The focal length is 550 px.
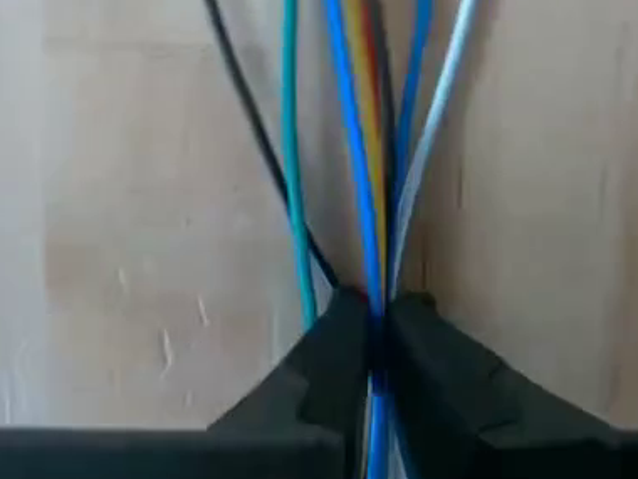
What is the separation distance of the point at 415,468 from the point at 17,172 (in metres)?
0.07

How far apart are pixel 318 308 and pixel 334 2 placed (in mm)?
47

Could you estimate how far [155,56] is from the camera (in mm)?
81

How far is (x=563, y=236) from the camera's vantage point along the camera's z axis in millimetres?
83

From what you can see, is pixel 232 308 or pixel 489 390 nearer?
pixel 489 390

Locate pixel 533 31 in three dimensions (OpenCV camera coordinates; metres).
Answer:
(0.031, -0.030, 0.078)

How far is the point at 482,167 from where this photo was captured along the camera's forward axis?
0.08 meters

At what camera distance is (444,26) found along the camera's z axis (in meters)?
0.08

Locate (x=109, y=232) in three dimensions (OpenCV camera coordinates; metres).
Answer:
(-0.033, -0.001, 0.086)

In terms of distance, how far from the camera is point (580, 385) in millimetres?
87

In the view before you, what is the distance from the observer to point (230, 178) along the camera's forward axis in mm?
83

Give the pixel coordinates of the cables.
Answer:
(356,133)

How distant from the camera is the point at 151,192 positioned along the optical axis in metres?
0.08

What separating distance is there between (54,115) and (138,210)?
0.77 inches

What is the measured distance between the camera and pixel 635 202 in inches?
3.20
